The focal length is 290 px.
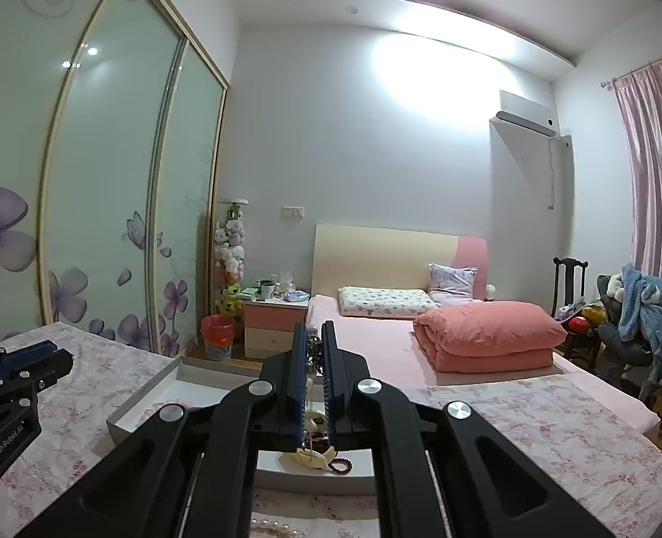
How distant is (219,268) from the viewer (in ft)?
6.922

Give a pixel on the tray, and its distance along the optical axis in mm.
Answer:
[145,403], 295 mm

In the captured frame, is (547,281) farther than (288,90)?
Yes

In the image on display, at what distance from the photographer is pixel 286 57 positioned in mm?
2090

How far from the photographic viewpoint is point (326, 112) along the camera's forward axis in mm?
2158

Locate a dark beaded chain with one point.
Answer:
(313, 366)

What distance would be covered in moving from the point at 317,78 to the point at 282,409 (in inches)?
104.42

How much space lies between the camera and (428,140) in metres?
2.195

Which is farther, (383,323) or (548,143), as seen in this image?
(548,143)

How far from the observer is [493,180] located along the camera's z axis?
2241mm

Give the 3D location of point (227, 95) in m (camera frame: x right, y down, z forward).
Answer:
(-0.906, -1.539, 2.117)

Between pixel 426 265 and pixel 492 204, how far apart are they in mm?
877

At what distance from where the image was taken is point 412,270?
2.230m

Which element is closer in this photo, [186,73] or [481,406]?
[481,406]

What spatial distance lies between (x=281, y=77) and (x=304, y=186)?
1.060 m

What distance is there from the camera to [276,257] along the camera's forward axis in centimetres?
228.0

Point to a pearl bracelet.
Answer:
(284, 532)

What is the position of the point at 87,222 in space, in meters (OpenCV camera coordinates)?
(-1.025, -0.187, 0.893)

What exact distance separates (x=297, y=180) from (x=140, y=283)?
141.0cm

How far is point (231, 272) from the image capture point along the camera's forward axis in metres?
2.097
